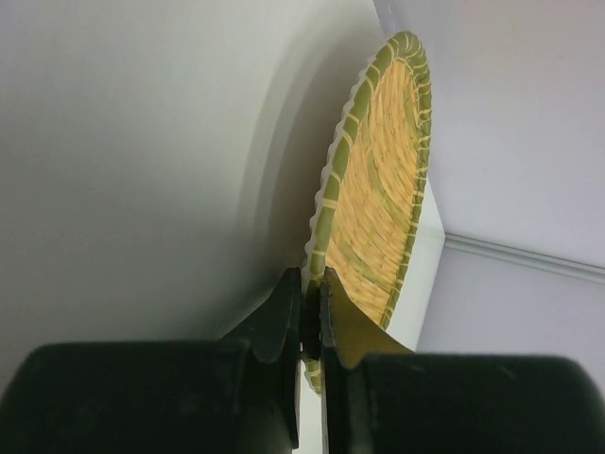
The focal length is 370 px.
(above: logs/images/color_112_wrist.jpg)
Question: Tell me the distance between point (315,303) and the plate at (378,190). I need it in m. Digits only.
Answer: 0.122

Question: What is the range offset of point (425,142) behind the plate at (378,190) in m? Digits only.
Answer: 0.037

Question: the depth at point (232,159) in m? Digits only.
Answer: 0.103

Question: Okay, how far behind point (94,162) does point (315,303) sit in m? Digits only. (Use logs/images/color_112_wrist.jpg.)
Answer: 0.034

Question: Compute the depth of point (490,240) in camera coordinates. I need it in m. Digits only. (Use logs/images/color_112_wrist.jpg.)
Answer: 0.787

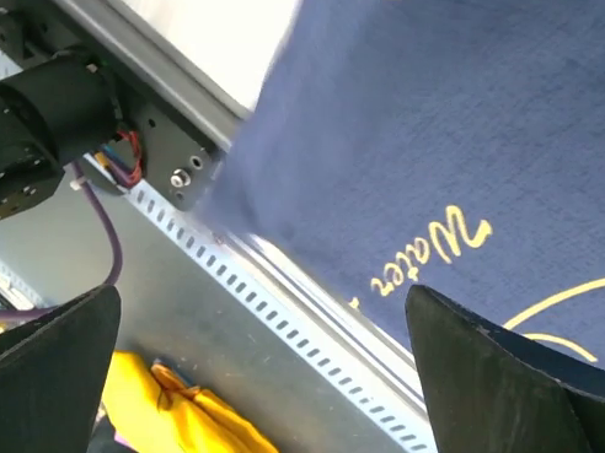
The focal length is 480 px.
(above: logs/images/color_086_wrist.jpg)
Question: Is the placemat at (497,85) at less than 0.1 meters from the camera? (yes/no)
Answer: no

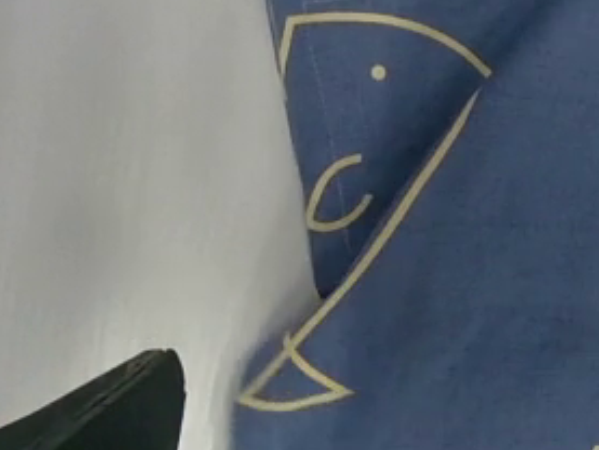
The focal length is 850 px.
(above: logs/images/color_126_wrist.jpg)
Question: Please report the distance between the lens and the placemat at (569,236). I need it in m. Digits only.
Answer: 0.417

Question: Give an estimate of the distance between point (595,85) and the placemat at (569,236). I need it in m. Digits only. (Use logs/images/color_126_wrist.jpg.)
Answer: 0.078

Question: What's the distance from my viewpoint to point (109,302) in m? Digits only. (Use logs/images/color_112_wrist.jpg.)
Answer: 0.077

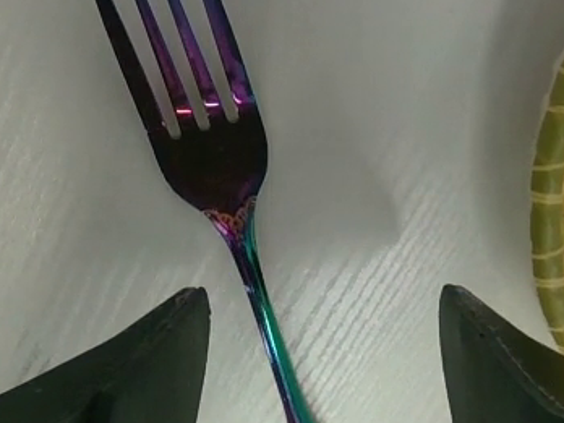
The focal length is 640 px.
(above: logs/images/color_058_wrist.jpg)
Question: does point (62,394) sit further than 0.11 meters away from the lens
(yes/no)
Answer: no

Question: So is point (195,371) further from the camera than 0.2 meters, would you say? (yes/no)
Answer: no

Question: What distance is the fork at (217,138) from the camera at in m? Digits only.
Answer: 0.151

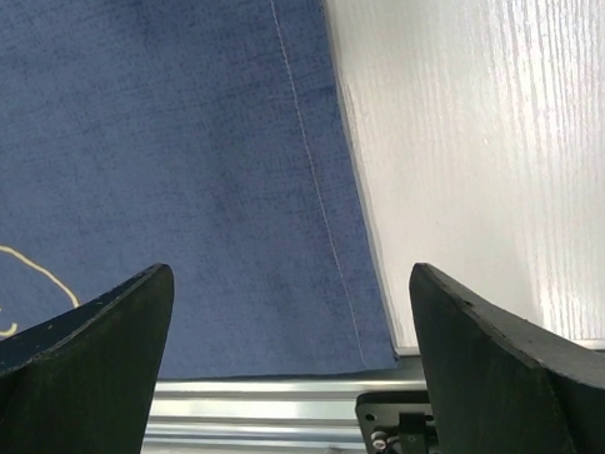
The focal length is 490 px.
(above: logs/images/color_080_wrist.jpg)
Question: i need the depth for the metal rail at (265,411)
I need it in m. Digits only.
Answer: 0.383

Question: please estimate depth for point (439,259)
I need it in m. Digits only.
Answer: 0.277

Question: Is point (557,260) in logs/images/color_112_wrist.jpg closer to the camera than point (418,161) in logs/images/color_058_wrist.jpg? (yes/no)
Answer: no

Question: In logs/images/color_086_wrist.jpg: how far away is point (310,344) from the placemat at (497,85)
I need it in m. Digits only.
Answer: 0.245

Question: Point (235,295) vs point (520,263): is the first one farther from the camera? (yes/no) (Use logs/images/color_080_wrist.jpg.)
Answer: yes

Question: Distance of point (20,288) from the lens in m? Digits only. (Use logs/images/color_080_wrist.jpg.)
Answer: 0.361

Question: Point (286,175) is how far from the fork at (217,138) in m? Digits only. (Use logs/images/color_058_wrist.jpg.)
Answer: 0.019

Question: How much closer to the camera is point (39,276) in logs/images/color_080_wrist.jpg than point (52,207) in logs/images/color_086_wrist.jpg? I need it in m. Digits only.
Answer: 0.130

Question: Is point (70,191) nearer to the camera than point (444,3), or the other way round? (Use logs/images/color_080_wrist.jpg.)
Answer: point (444,3)

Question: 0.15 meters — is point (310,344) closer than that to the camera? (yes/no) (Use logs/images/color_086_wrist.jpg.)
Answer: no

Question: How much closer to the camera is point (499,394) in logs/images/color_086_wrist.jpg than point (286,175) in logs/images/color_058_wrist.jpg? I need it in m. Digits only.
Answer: 0.066

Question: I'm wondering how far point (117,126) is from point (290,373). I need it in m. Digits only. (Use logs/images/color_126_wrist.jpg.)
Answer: 0.129

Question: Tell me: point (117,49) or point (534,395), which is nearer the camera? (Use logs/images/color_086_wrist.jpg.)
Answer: point (534,395)

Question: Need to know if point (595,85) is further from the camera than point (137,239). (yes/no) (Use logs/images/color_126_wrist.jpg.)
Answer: yes

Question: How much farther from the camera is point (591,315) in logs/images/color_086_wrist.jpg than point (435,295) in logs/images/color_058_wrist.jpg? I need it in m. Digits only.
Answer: 0.067

